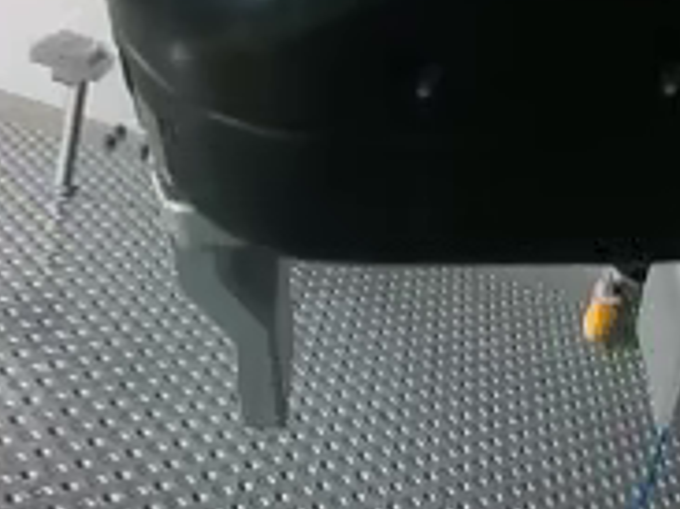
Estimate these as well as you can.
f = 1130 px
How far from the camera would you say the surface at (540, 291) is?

92.9 centimeters

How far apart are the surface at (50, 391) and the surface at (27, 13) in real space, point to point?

92.4 centimeters

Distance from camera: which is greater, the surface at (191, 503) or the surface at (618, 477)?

the surface at (618, 477)

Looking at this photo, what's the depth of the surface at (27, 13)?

142.7 centimeters

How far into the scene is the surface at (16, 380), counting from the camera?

60.9 centimeters

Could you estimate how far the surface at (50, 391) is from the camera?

60.8 centimeters

